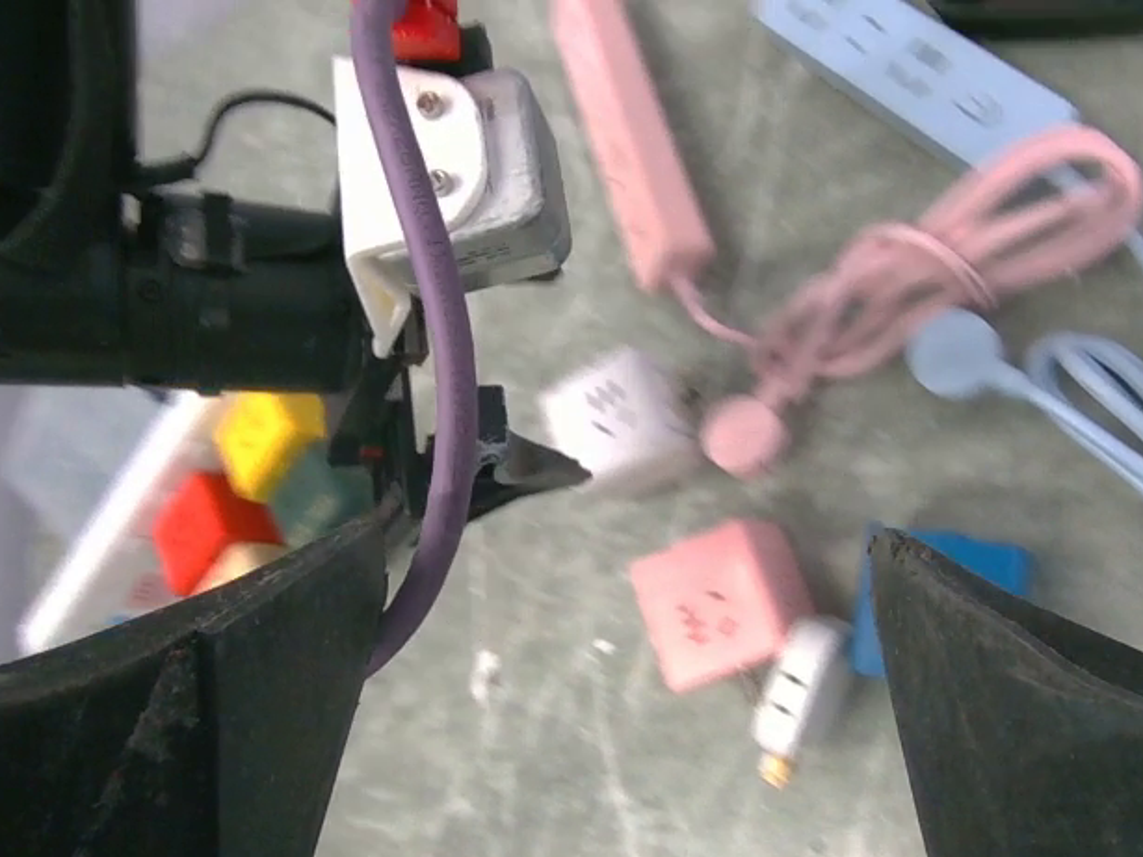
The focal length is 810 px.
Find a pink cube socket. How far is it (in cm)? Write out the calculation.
Location: (722, 590)
Edges: (699, 536), (748, 669)
Size in the image = √((748 - 699)² + (669 - 536)²) = 142 px
True size ≈ 5.9 cm
Depth = focal length · true size / size in the image = 810 · 5.9 / 142 = 33.7 cm
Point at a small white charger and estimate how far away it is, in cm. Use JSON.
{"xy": [803, 688], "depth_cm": 31.8}
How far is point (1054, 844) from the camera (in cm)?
7.9
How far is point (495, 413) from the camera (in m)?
0.225
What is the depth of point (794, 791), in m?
0.377
